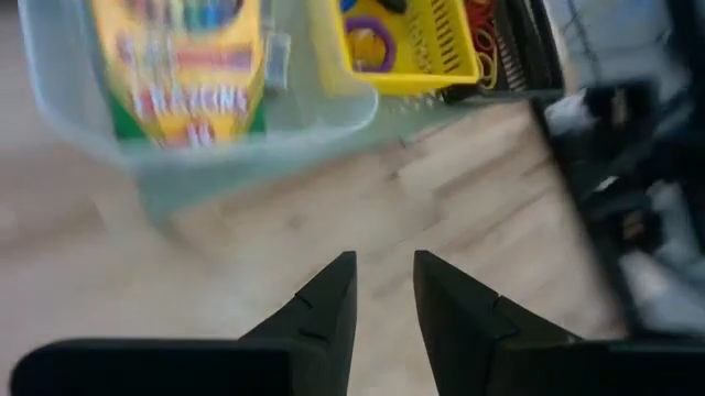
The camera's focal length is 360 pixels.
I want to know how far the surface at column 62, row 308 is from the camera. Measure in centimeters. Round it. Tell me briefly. The z-distance from the camera to the surface at column 62, row 308 is 29 cm.
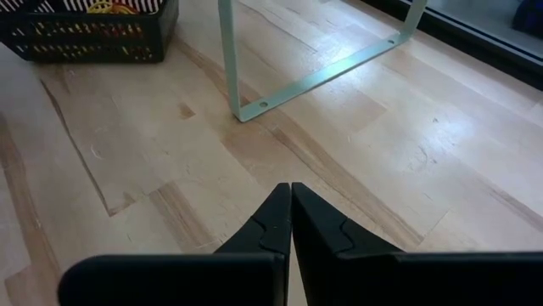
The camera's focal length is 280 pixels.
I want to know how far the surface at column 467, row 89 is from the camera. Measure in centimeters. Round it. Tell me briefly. The z-distance from the camera to the surface at column 467, row 89 is 26 cm.
